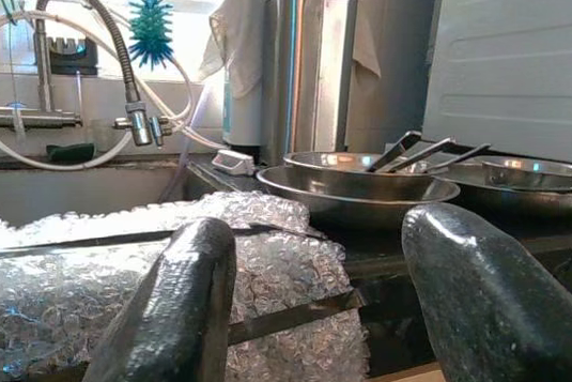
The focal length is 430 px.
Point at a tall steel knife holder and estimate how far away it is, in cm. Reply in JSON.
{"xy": [310, 24], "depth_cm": 54.1}
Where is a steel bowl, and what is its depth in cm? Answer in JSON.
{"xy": [355, 211], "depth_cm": 33.6}
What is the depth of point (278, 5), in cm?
55.0
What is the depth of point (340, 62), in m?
0.562
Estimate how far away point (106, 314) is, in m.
0.216
